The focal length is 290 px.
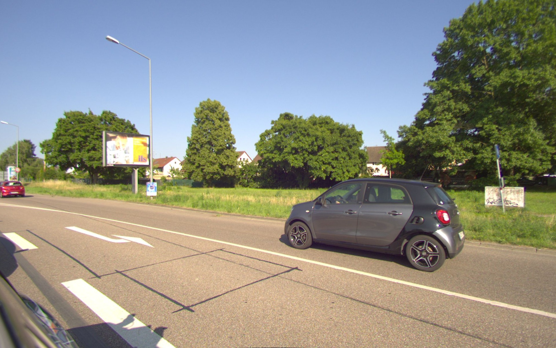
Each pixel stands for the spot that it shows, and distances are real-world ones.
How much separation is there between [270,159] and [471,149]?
23203mm

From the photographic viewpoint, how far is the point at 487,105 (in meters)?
27.8

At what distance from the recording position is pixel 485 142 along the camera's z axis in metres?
31.3

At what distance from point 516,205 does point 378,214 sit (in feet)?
6.37

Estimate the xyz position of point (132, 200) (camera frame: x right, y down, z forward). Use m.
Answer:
(-9.74, 1.83, 19.92)

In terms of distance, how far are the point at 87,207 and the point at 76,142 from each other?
45.4 m

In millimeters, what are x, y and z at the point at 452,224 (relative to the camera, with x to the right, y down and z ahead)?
(2789, 774, 4508)

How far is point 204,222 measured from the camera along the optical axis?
1076 cm

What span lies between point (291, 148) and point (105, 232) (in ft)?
93.0

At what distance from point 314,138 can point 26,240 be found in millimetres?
30586

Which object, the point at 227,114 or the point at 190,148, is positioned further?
the point at 227,114

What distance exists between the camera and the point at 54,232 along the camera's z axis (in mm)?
8391

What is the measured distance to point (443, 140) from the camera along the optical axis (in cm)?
2888

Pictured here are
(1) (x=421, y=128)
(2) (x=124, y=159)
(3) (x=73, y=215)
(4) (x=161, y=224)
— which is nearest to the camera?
(4) (x=161, y=224)

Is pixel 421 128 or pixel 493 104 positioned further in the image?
pixel 421 128

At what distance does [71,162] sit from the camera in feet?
169

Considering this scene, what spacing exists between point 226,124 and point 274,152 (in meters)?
14.9

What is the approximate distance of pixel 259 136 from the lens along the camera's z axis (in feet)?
145

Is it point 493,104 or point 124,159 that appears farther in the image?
point 493,104

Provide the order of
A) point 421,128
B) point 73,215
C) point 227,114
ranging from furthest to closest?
1. point 227,114
2. point 421,128
3. point 73,215

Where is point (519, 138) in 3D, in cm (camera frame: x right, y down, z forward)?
(2208, -301, 2599)

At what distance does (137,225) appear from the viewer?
9.78 m

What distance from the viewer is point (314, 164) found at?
36.0 metres
